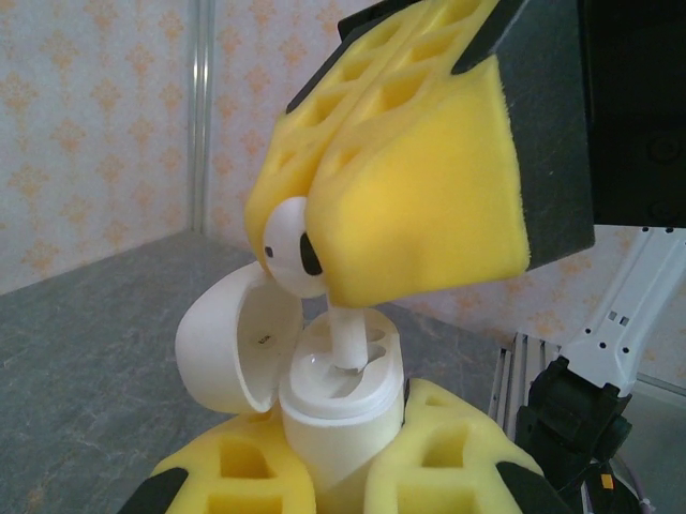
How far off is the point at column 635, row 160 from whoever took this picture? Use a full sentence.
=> The distance between the lens and the point at column 635, row 160 is 9.6 cm.
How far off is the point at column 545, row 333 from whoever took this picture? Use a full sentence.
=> The estimated depth of the point at column 545, row 333 from the camera is 75.1 cm.
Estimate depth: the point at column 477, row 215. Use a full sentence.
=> The camera sees the point at column 477, row 215 at a depth of 6.2 cm.
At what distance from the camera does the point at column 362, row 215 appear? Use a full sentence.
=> Seen from the camera, the point at column 362, row 215 lies at a depth of 5.6 cm.
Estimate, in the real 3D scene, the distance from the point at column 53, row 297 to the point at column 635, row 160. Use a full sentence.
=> The distance of the point at column 53, row 297 from the point at column 635, row 160 is about 74.9 cm.
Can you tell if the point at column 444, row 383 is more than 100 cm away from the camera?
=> No.
